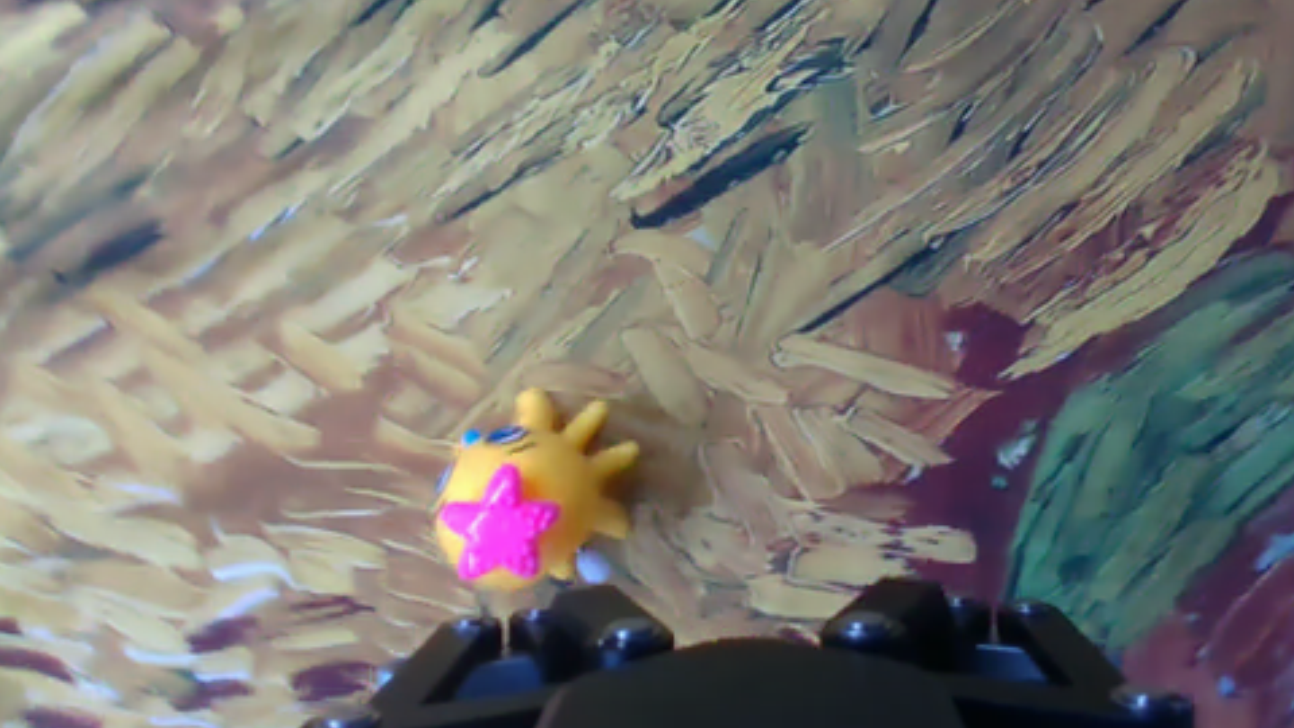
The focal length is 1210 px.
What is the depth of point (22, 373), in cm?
39.7
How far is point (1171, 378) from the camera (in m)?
0.388
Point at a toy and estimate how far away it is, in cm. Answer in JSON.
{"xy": [524, 502], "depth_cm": 33.4}
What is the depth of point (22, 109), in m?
0.396
